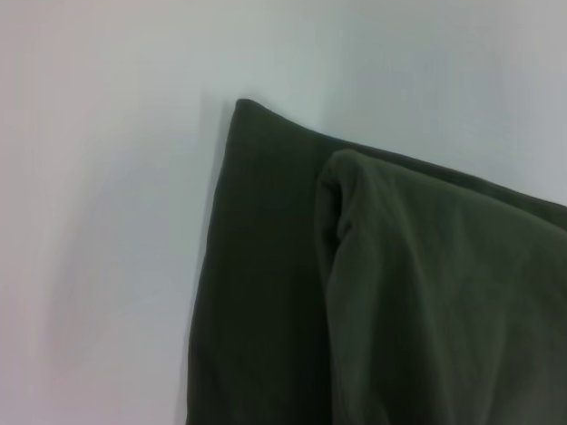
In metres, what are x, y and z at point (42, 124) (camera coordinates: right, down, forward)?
(-0.091, -0.033, 0.209)

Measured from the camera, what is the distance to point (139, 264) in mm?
214

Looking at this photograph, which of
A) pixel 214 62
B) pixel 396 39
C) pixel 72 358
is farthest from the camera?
pixel 396 39

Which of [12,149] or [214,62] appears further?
[214,62]

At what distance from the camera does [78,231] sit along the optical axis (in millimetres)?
207

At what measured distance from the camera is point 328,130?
26.1 centimetres

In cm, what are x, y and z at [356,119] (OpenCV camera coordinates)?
(3.5, -4.5, 26.8)

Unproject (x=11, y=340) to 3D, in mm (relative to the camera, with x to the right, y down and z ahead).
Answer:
(-94, 44, 191)

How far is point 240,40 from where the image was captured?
0.824 ft

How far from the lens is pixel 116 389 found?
0.202 metres

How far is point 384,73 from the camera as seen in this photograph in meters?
0.280

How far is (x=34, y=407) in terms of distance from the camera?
0.190m

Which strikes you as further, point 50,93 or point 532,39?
point 532,39

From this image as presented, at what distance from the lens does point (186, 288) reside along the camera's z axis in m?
0.219

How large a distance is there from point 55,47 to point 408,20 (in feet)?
0.578

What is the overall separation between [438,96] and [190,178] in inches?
5.64

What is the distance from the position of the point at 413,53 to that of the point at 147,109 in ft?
0.474

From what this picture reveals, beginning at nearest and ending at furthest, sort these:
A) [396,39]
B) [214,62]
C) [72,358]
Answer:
[72,358] → [214,62] → [396,39]

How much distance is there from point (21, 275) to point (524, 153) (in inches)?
10.15

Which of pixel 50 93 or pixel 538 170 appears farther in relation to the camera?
pixel 538 170

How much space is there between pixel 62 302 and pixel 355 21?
190 millimetres

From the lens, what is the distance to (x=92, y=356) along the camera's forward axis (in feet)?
0.658
